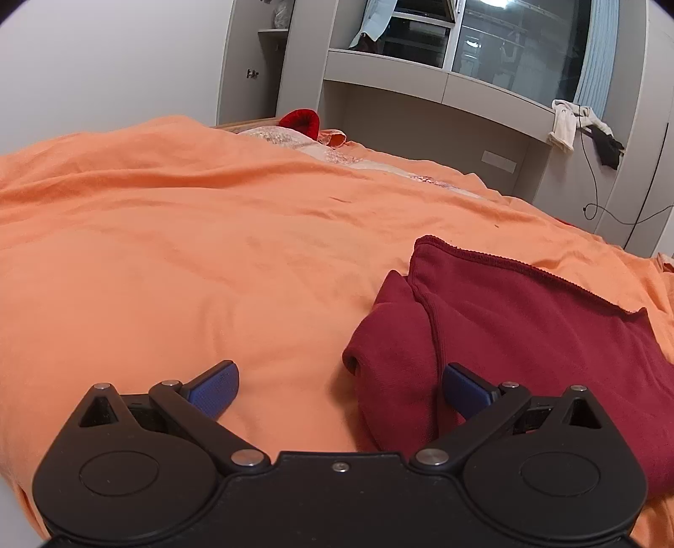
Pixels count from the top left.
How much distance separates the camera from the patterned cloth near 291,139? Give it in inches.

33.0 in, roughly.

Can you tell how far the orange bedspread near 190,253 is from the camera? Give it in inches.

The depth is 8.9 in.

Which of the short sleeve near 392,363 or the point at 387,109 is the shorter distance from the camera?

It's the short sleeve near 392,363.

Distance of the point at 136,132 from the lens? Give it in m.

It's roughly 0.359 m from the lens.

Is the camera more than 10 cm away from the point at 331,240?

yes

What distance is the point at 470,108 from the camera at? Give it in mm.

That's 1395 mm.

